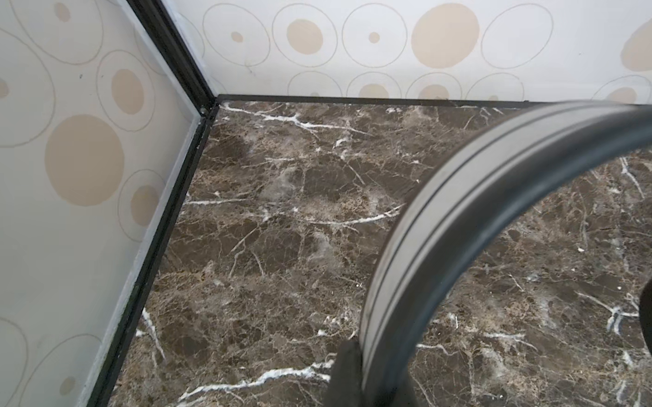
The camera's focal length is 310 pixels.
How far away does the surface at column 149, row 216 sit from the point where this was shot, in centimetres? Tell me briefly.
52.9 cm or so.
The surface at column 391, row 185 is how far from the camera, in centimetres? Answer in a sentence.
The depth is 46.3 cm.
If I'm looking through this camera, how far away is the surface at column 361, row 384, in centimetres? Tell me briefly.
Approximately 7.2 cm.
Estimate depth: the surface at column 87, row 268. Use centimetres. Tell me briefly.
Roughly 43.3 cm from the viewpoint.
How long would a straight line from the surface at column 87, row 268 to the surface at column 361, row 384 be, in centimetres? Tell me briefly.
Around 47.0 cm, point to point.
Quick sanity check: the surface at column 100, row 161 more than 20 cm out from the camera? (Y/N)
Y
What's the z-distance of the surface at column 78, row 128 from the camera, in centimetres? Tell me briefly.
41.1 cm, roughly.
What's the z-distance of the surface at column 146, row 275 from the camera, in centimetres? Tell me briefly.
50.3 cm or so.
